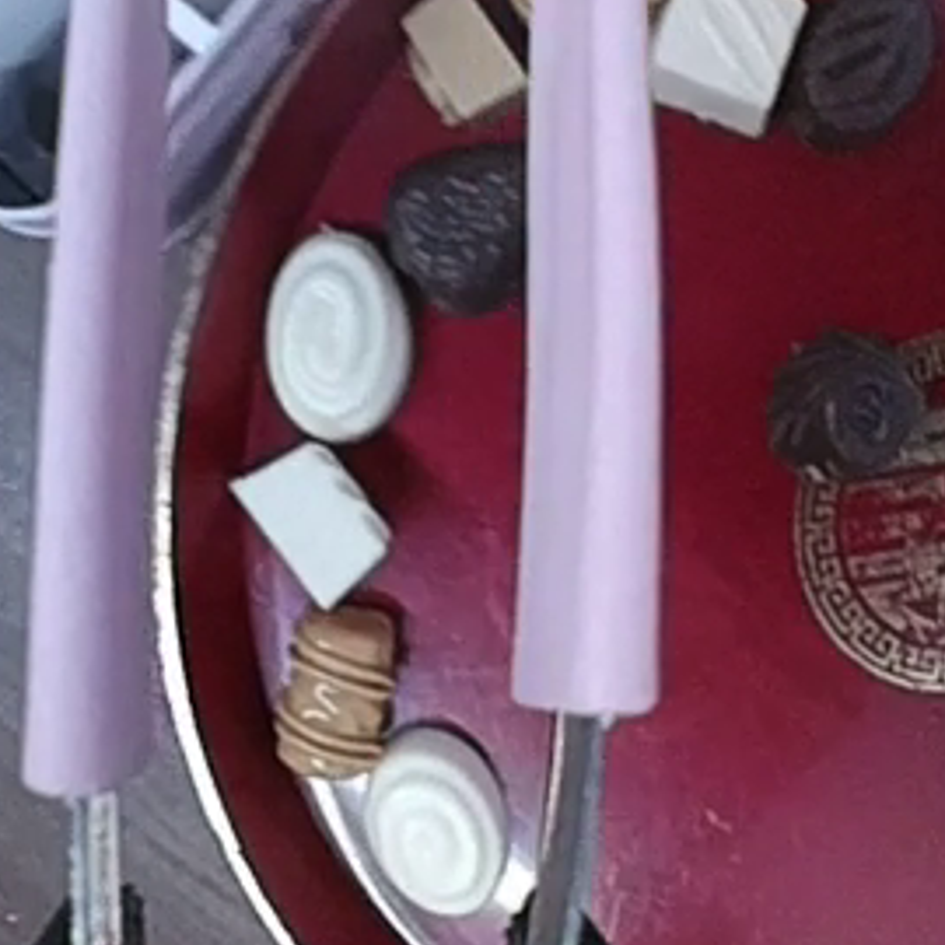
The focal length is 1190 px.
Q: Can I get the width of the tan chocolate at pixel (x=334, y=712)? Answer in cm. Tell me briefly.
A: Maybe 1.9 centimeters.
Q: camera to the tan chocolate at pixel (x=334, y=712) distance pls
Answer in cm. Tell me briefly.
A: Looks like 20.8 centimeters.
